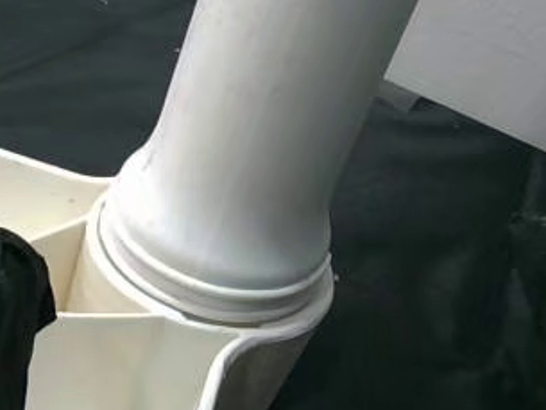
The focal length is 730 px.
(1) Which one's nearer, the point at (375, 49) or the point at (81, 289)?
Solution: the point at (375, 49)
(2) What is the distance between the camera and the point at (131, 222)? (in centimeters)
Solution: roughly 18.4 cm
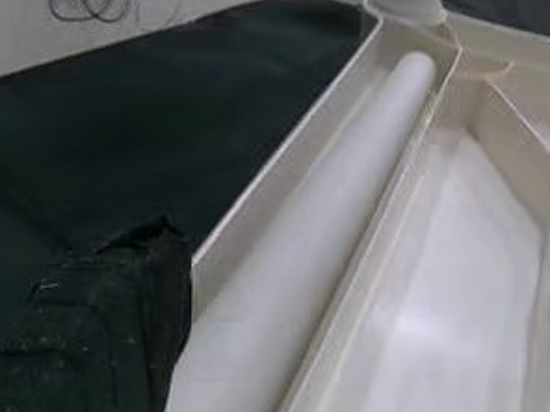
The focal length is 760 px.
(3) Which one's nearer, the point at (175, 91) or the point at (502, 158)?
Solution: the point at (502, 158)
(4) What is the distance between the camera and the point at (125, 193)? (in centimeters)
Solution: roughly 35.1 cm
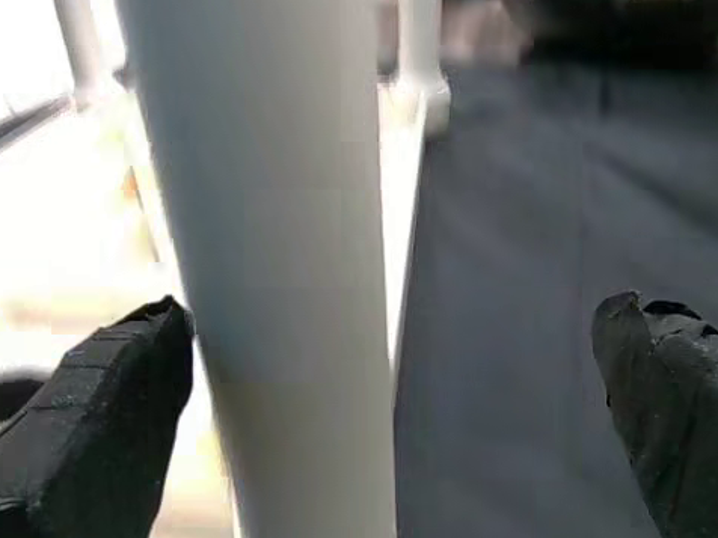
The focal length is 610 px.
(5) Which one's nearer, the point at (487, 413) or the point at (296, 104)?
Solution: the point at (296, 104)
(6) What is the distance between the camera and the point at (306, 479)? (in centimeters)
Solution: roughly 10.3 cm
